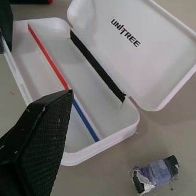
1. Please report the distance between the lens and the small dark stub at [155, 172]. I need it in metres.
I'd say 0.177 m.
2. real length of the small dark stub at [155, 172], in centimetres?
4.3 cm.
